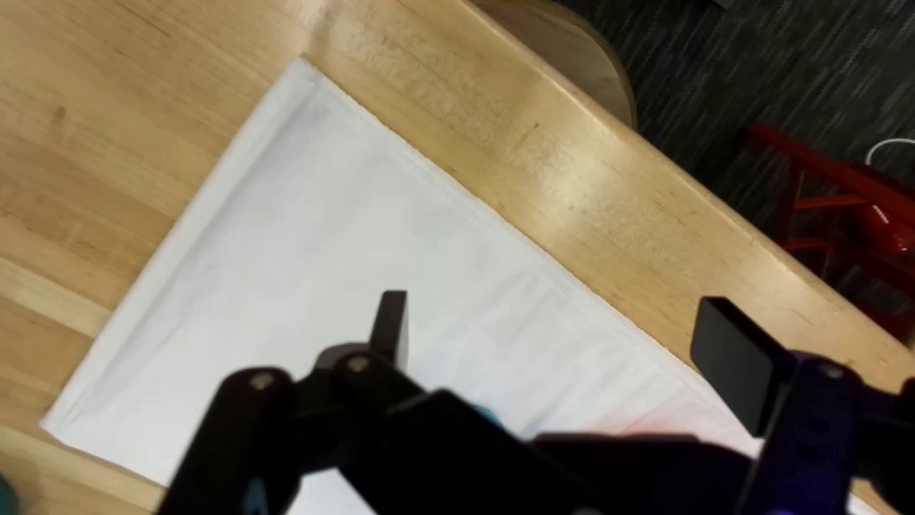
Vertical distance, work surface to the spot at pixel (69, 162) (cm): 0.0
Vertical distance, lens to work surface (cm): 28.0
